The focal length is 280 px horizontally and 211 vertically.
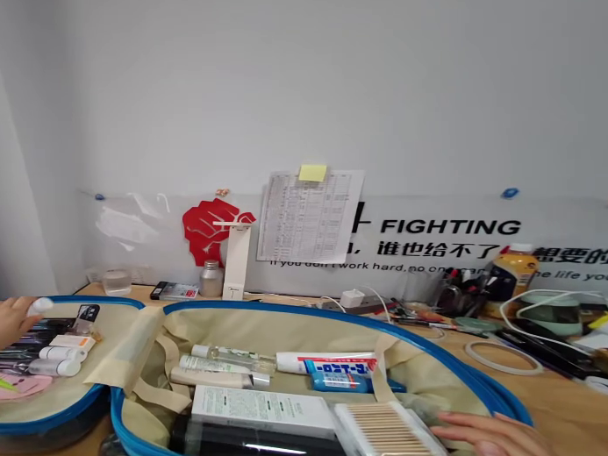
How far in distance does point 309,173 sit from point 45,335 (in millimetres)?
715

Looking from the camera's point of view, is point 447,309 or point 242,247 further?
point 447,309

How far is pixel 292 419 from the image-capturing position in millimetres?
329

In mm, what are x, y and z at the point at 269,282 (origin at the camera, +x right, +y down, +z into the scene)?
(-90, 208, 811)

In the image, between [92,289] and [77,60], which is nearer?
[77,60]

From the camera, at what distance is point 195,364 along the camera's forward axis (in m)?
0.393

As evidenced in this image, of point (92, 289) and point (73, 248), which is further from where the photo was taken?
point (92, 289)

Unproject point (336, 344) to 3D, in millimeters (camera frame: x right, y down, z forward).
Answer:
(56, 274, 534)

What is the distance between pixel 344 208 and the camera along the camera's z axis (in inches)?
30.21

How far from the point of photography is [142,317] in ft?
1.260

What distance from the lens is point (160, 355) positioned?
1.180ft

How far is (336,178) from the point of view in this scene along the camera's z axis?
743mm

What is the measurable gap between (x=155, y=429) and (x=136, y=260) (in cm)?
64.0

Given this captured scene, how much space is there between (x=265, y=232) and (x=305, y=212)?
117 mm

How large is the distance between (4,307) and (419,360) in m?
0.631

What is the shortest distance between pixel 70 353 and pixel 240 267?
0.467m

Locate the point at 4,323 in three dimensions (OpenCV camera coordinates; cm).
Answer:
(-39.3, 17.4, 25.2)

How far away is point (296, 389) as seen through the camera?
0.421 m

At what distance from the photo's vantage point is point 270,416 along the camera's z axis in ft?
1.056

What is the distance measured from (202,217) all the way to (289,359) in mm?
476

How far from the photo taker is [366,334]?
54.7cm
